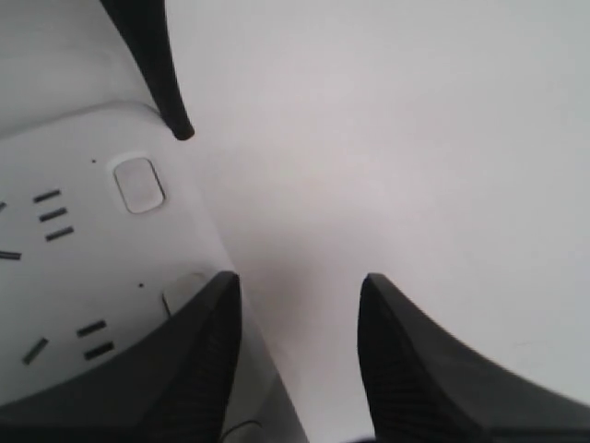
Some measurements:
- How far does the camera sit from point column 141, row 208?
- Around 0.135 meters
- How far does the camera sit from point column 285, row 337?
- Around 0.156 meters
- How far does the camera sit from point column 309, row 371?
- Around 0.154 meters
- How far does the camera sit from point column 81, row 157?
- Around 0.139 meters
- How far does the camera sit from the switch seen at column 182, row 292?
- Around 0.127 meters
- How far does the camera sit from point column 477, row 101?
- Around 0.195 meters
